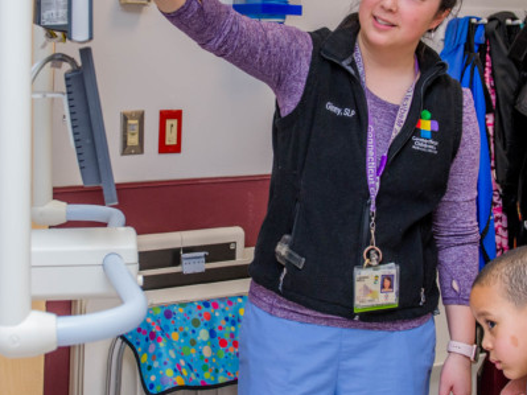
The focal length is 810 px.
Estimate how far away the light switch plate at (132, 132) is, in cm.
234.2
